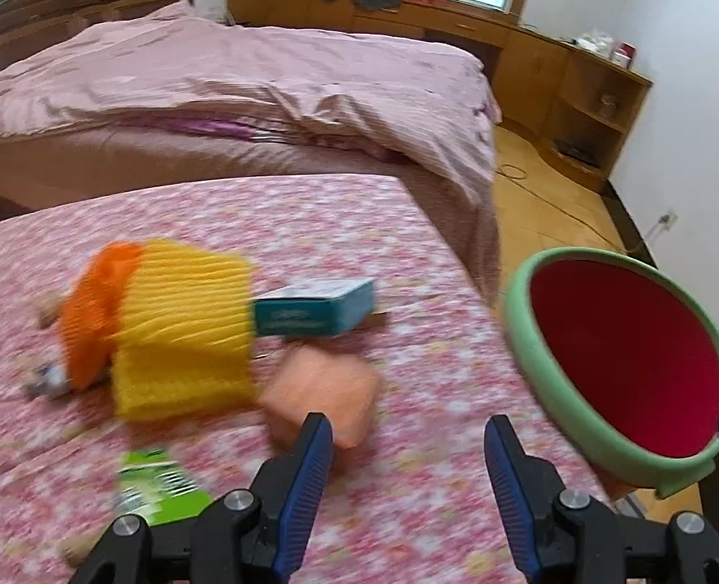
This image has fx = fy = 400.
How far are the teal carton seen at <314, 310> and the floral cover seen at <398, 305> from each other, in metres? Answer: About 0.113 m.
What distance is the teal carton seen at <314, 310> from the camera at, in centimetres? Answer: About 19.2 cm.
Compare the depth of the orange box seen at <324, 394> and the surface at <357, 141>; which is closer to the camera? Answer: The orange box seen at <324, 394>.
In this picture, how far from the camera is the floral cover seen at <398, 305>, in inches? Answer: About 11.6 in.
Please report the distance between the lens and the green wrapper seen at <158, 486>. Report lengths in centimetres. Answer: About 15.4 cm.
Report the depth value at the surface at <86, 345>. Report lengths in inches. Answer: About 7.0 in.
